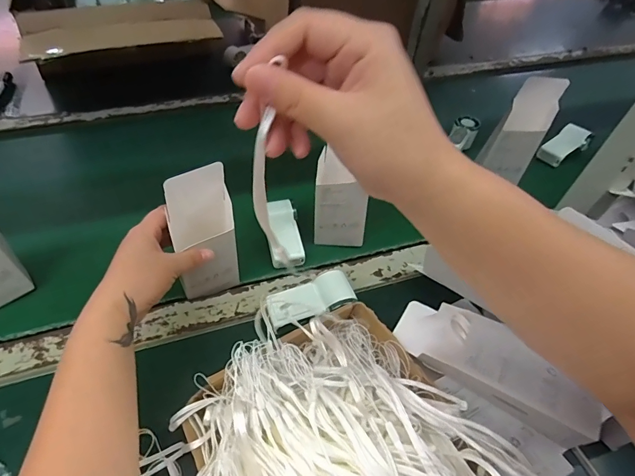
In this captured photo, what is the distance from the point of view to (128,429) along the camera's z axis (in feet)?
0.860

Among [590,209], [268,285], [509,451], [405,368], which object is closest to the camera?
[509,451]

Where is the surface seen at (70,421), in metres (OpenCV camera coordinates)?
(-0.152, 0.113, 0.227)

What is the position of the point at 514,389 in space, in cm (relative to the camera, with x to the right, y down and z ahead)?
(14.9, 11.6, 31.2)

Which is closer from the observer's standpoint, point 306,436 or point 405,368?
point 306,436

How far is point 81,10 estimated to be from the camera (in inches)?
26.18

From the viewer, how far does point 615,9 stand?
53.22 inches

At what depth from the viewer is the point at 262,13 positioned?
0.854 metres

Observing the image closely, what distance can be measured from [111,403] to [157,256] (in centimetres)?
12.4

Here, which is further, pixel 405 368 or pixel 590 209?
pixel 590 209

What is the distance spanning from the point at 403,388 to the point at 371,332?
6.5 cm

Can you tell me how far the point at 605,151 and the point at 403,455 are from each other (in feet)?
1.423

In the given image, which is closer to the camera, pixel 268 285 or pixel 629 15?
pixel 268 285

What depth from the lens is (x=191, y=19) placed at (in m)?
0.722

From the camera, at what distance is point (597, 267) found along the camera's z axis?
22.5 centimetres

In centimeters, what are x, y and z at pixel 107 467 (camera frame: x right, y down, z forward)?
(-13.0, 14.3, 23.1)

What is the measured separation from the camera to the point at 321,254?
0.504 m

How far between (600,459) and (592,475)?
0.016m

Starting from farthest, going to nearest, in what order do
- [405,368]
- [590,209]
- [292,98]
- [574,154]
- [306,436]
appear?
1. [574,154]
2. [590,209]
3. [405,368]
4. [306,436]
5. [292,98]

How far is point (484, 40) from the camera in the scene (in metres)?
1.367

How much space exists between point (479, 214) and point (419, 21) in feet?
2.244

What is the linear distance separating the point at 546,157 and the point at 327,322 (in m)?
0.534

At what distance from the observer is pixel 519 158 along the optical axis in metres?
0.581
